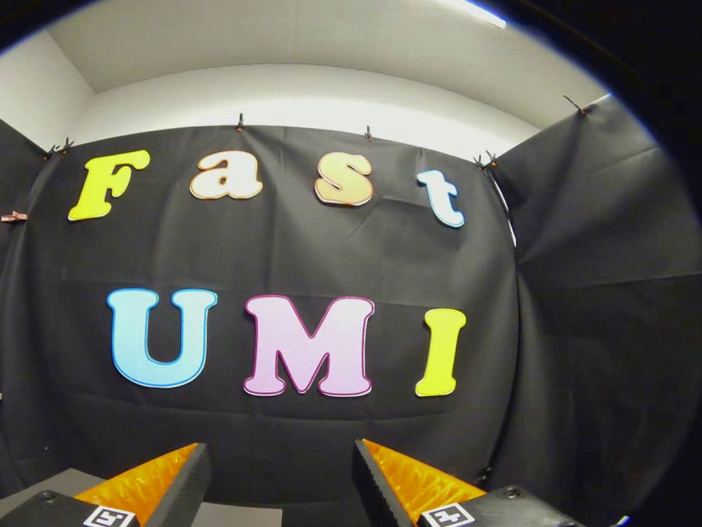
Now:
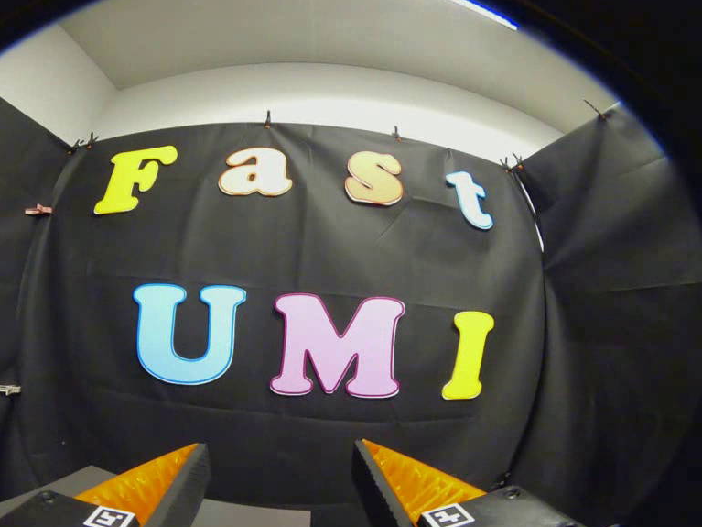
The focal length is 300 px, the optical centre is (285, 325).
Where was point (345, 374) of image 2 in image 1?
[317, 374]
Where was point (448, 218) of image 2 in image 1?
[418, 217]
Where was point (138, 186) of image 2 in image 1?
[111, 191]
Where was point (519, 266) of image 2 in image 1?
[491, 262]
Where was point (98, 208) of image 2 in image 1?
[72, 214]
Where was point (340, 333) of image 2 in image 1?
[310, 333]
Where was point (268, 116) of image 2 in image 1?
[240, 119]
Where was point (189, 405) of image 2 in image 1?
[164, 408]
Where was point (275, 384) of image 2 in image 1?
[249, 385]
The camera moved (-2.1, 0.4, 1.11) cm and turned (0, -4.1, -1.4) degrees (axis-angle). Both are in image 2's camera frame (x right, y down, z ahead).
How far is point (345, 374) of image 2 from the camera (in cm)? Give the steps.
In image 1: (317, 374)
Lens distortion: too large to triangulate
Depth by eye ≈ 78.3 cm
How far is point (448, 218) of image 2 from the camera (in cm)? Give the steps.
In image 1: (418, 217)
Lens distortion: too large to triangulate
Depth by eye ≈ 82.7 cm
